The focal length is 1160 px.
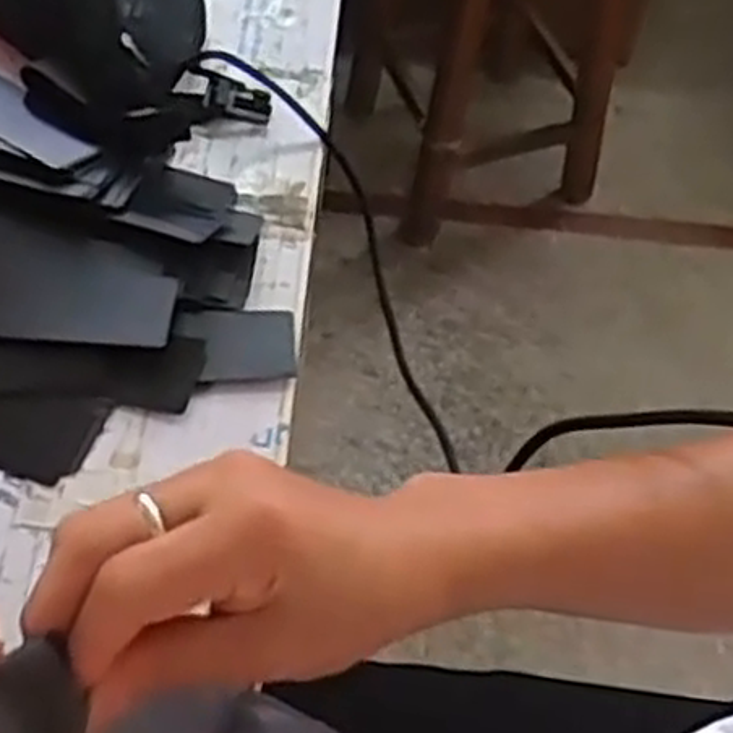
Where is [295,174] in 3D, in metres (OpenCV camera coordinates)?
(-0.044, -0.119, 0.707)

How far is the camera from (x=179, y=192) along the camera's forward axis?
2.221ft

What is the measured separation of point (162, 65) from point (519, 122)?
4.240ft

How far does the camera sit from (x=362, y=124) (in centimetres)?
176.2

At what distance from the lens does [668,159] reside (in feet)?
5.863

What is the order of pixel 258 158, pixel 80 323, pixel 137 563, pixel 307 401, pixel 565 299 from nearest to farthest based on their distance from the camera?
pixel 137 563
pixel 80 323
pixel 258 158
pixel 307 401
pixel 565 299

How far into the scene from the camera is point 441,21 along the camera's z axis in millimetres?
1641

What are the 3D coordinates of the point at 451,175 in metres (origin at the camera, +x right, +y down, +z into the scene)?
(0.123, -0.278, 1.663)

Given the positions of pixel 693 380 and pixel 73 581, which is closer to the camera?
pixel 73 581

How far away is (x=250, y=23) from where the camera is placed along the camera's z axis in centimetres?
77.8

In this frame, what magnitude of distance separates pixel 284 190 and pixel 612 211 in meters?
1.088

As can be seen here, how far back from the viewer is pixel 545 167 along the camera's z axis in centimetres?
165.5

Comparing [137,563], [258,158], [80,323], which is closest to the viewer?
[137,563]

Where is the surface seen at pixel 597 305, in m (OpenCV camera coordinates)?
(0.326, -0.088, 1.634)

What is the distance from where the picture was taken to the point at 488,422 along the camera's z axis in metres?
1.532

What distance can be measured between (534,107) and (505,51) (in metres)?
0.161

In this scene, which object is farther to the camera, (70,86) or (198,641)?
(70,86)

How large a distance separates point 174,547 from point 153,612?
1.9 cm

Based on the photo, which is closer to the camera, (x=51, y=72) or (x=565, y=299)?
(x=51, y=72)

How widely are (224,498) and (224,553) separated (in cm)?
1.7

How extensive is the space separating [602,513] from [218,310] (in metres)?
0.288

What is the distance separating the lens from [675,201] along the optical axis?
174.4 centimetres

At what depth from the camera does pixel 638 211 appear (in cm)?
172.5
